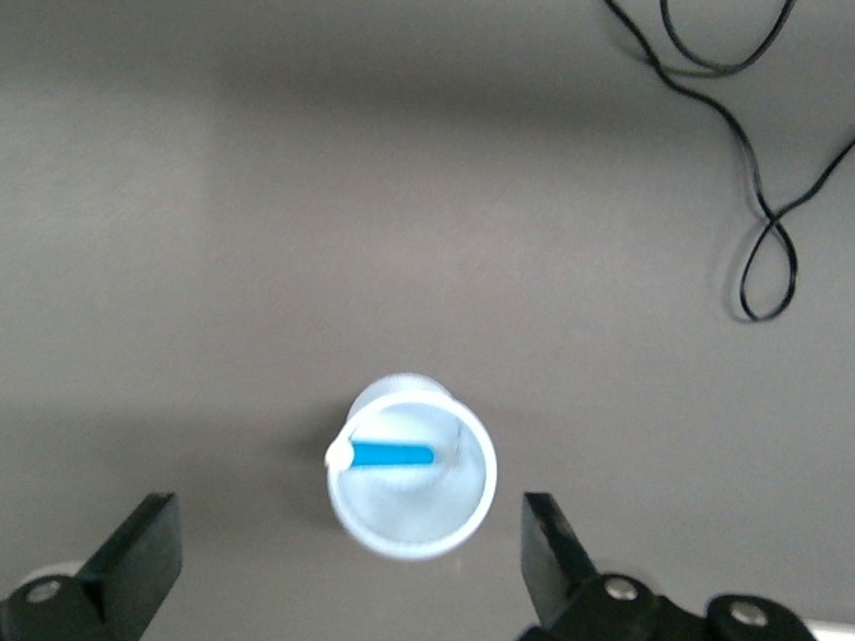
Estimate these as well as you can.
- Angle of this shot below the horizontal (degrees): 84°
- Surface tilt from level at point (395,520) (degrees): 89°
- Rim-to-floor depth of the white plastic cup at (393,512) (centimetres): 9.0 cm
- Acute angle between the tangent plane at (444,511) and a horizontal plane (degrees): 89°
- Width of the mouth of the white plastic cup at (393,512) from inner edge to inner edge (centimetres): 8.2 cm
